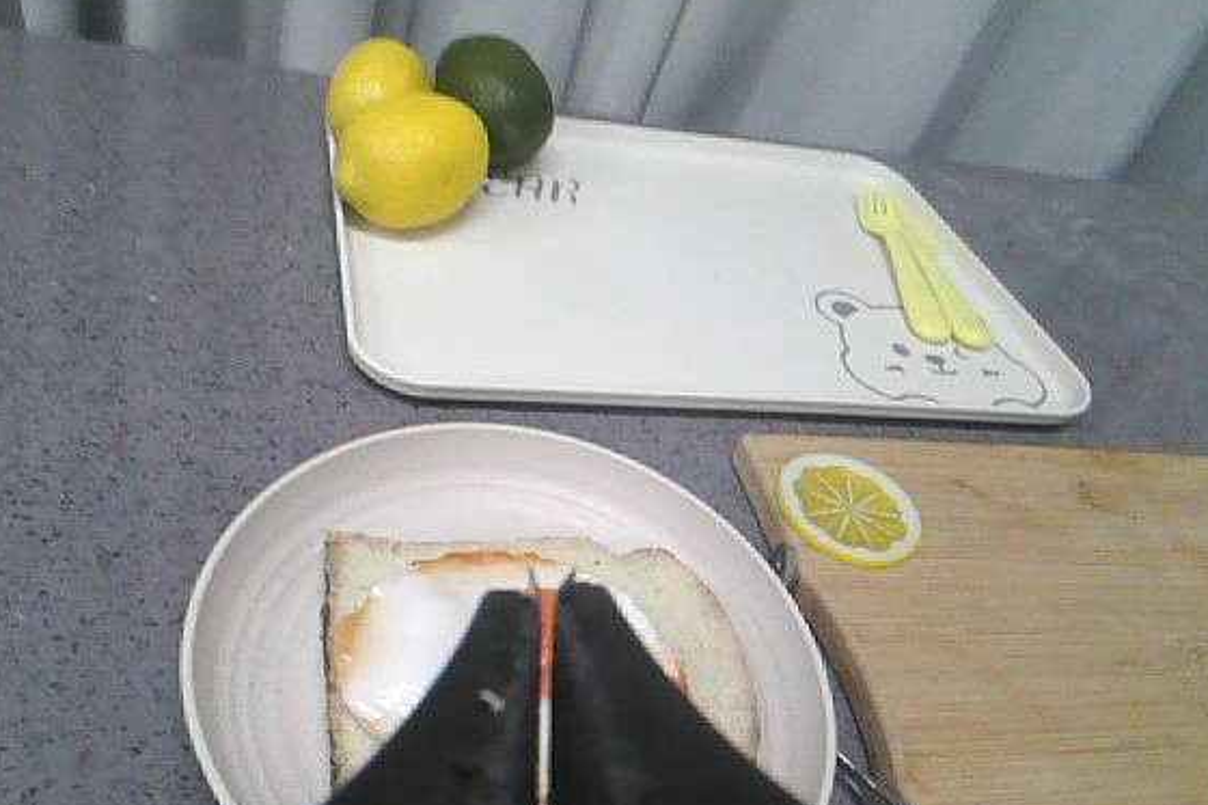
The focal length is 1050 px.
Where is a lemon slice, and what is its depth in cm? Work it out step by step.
Position in the image: (840, 501)
Endpoints: (780, 477), (917, 540)
Apparent size = √((917 − 780)² + (540 − 477)²) = 151 px
Real size ≈ 5.7 cm
Depth = focal length × real size / apparent size = 1050 × 5.7 / 151 = 39.6 cm
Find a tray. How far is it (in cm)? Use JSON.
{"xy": [659, 268], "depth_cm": 56.2}
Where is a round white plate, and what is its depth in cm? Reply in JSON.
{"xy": [428, 480], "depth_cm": 38.9}
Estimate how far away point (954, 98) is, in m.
0.767
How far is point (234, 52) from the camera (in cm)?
67.5
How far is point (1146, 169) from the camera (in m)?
0.835
